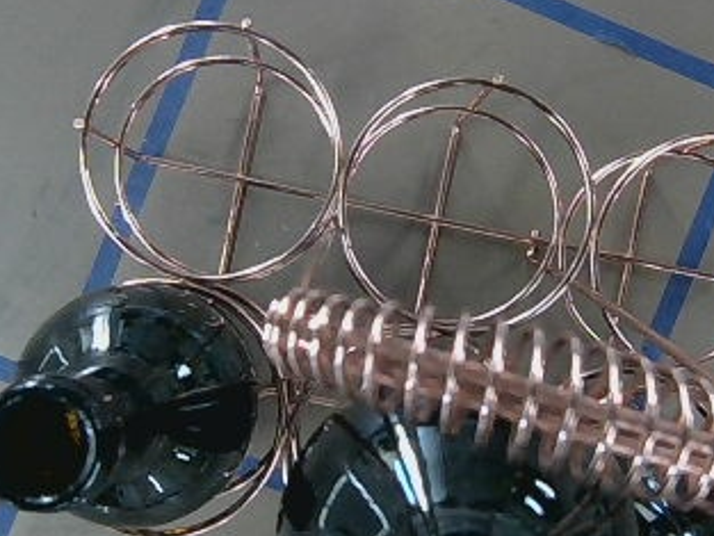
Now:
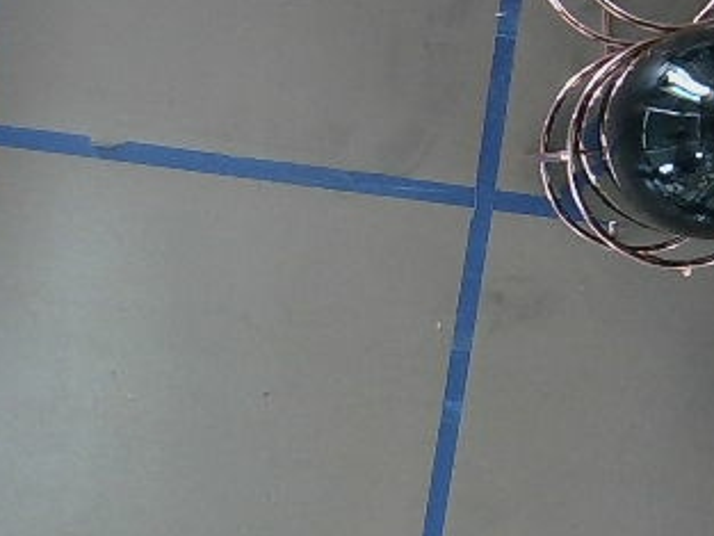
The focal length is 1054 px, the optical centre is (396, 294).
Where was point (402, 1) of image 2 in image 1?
[20, 162]
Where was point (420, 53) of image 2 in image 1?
[25, 221]
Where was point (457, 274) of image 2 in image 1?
hidden
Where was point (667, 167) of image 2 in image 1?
hidden
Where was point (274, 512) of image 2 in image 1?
out of view
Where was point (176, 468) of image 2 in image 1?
out of view
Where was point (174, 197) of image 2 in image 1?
out of view
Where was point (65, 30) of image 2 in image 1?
out of view
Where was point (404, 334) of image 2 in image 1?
out of view
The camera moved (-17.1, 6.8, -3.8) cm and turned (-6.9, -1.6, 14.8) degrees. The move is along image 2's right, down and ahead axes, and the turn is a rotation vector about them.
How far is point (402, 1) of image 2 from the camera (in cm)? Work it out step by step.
Same point in image 1: (20, 162)
Lens distortion: small
Corrected for the turn = (20, 162) rotated by (6.9, 1.6, -14.8) degrees = (9, 132)
Disparity in x = 9 − 402 = -393 px
Pixels from centre = 9 − 396 = -387 px
Depth = (focal length × move right − pixels from centre × move ahead) / disparity = (1054 × (-17.1) − (-387) × (-3.8)) / (-393) = (-18023.4 − 1470.6) / (-393) = -19494 / (-393) = 49.6 cm
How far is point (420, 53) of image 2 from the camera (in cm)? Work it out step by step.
Same point in image 1: (25, 221)
Lens distortion: small
Corrected for the turn = (25, 221) rotated by (6.9, 1.6, -14.8) degrees = (31, 189)
Disparity in x = 31 − 420 = -389 px
Pixels from centre = 31 − 396 = -365 px
Depth = (focal length × move right − pixels from centre × move ahead) / disparity = (1054 × (-17.1) − (-365) × (-3.8)) / (-389) = (-18023.4 − 1387) / (-389) = -19410.4 / (-389) = 49.9 cm
